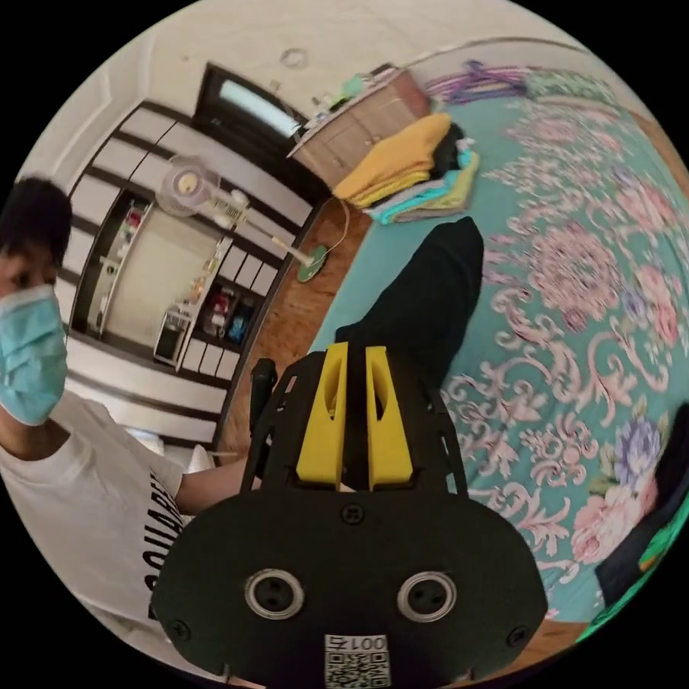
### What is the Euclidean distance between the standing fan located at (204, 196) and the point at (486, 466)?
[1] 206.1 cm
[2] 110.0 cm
1

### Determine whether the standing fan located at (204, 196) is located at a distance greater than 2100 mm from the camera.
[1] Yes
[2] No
2

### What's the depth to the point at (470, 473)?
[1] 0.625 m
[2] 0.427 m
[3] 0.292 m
3

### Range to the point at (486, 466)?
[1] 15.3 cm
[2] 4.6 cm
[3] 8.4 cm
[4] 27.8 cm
4

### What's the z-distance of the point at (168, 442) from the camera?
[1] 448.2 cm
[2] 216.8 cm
2

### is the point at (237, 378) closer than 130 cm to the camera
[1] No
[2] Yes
1

